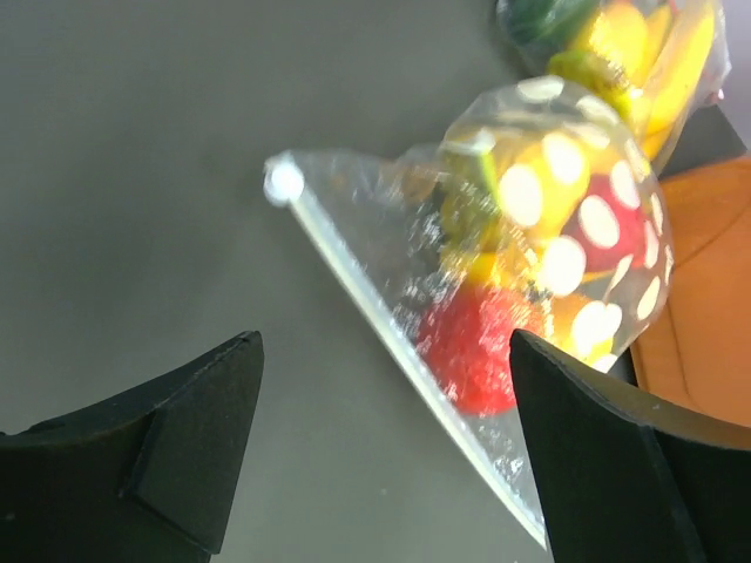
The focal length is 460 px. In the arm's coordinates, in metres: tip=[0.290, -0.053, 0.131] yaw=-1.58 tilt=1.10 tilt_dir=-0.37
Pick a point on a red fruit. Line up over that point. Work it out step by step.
Red fruit: at (465, 331)
Where the gripper would land: (262, 338)
Error right in the image ≈ 0.087 m
Error up in the image ≈ 0.004 m
Image right, in the arm's axes = (cos(yaw), sin(yaw)) = (cos(-1.58), sin(-1.58)) = (-0.009, -1.000)
Image up, in the arm's axes = (-sin(yaw), cos(yaw)) = (1.000, -0.009)
Move = error right · image right + error up · image up = 0.087 · (-0.009, -1.000) + 0.004 · (1.000, -0.009) = (0.003, -0.087) m
Target = tip + move = (0.290, -0.053) + (0.003, -0.087) = (0.293, -0.140) m
Distance to move = √(0.003² + (-0.087)²) = 0.087 m
Already lined up (within 0.02 m)? 0.087 ≥ 0.02, so no
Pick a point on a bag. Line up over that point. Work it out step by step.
Bag: at (525, 223)
Where the gripper would land: (262, 338)
Error right in the image ≈ 0.088 m
Error up in the image ≈ 0.053 m
Image right, in the arm's axes = (cos(yaw), sin(yaw)) = (cos(-1.58), sin(-1.58)) = (-0.009, -1.000)
Image up, in the arm's axes = (-sin(yaw), cos(yaw)) = (1.000, -0.009)
Move = error right · image right + error up · image up = 0.088 · (-0.009, -1.000) + 0.053 · (1.000, -0.009) = (0.052, -0.088) m
Target = tip + move = (0.290, -0.053) + (0.052, -0.088) = (0.342, -0.141) m
Distance to move = √(0.052² + (-0.088)²) = 0.102 m
Already lined up (within 0.02 m)? 0.102 ≥ 0.02, so no
